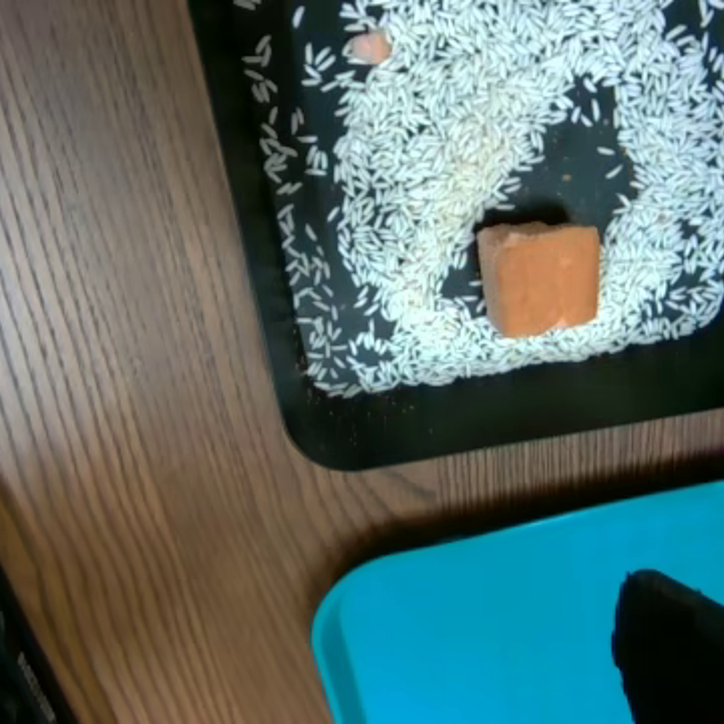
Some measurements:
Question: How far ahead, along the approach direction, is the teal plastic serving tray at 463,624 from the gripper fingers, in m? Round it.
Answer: 0.16 metres

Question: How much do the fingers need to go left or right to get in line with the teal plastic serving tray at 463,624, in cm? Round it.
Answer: 8 centimetres right

